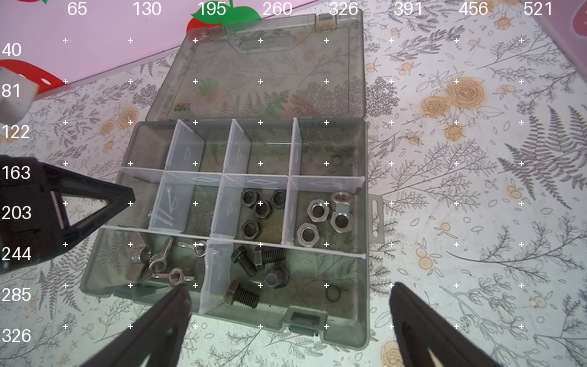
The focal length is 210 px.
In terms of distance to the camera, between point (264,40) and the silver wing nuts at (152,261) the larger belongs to point (264,40).
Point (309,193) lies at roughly 25.5 cm from the camera.
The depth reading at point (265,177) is 21.8 cm.
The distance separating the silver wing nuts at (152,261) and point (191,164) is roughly 11.9 cm.
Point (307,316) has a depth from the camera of 19.8 cm.
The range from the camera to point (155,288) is 23.7 cm.
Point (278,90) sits 31.3 cm from the camera.
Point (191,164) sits 28.0 cm from the camera.
